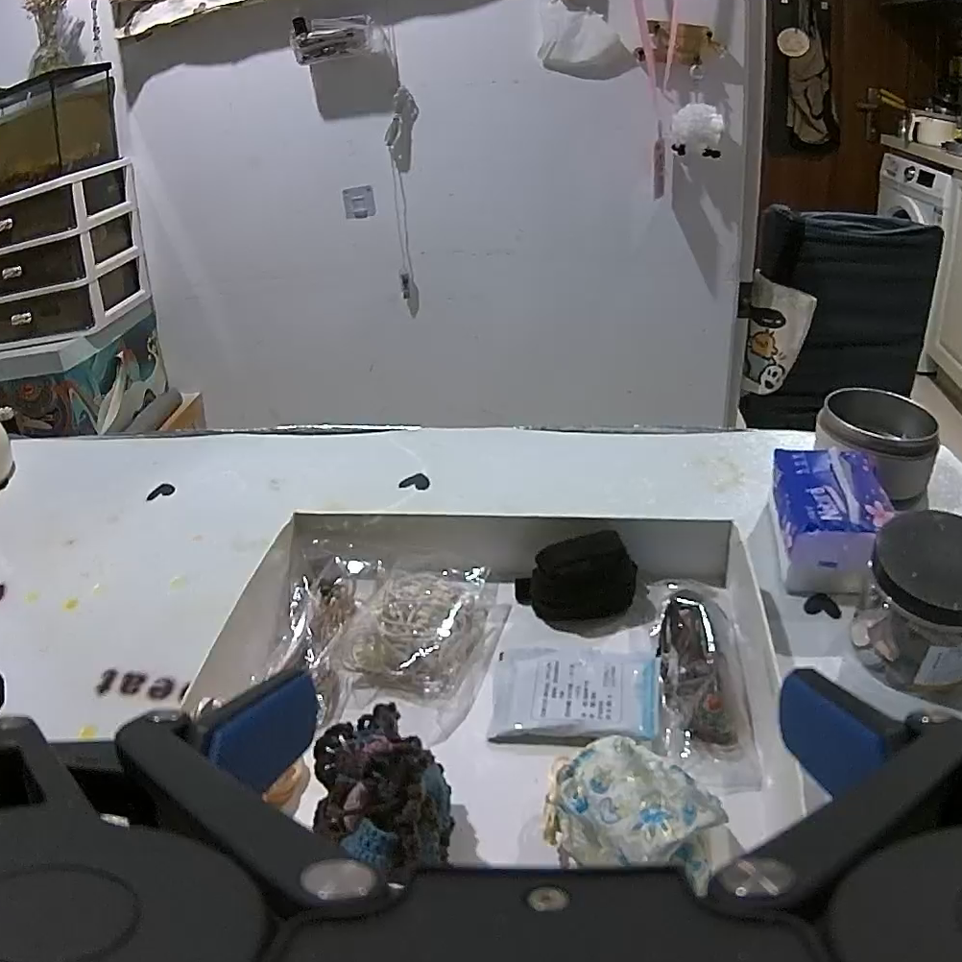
- Need the closer of the metal tin and the tissue pack to the camera.
- the tissue pack
- What's the camera depth reading for the black-lidded jar? In inches, please. No need to be exact.
- roughly 14 inches
- Camera-wise, the blue-white floral scrunchie @ 635,803 or the black pouch, which is closer?
- the blue-white floral scrunchie
- Can you tell how far the dark crocheted scrunchie @ 379,777 is from the camera? In inches, please. No need to be exact.
- roughly 12 inches
